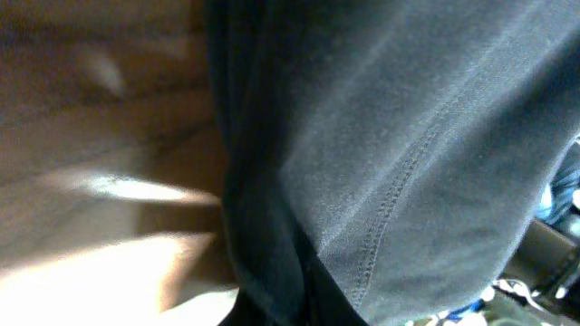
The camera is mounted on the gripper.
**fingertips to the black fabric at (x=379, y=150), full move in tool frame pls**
0.029 m to the right / 0.034 m up / 0.017 m forward

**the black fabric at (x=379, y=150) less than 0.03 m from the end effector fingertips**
nope

